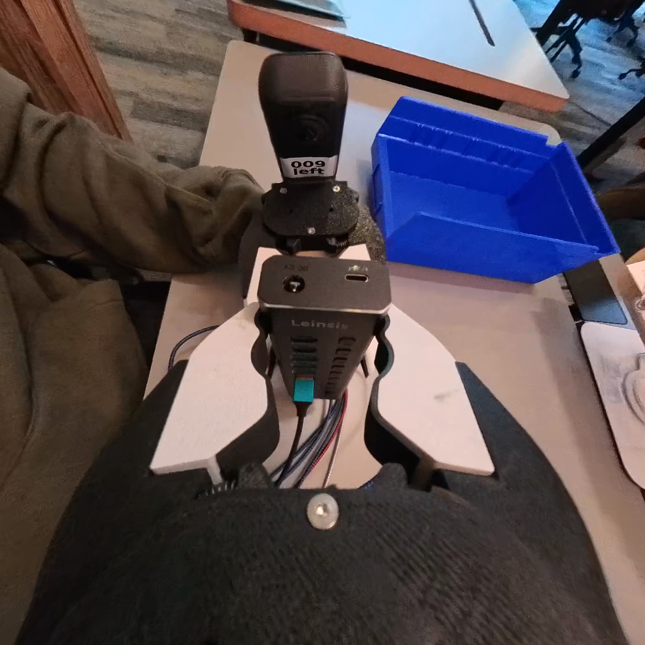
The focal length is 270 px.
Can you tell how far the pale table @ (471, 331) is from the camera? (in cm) 37.3cm
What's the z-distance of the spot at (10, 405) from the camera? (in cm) 18.4cm
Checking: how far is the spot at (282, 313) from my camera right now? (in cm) 10.3cm
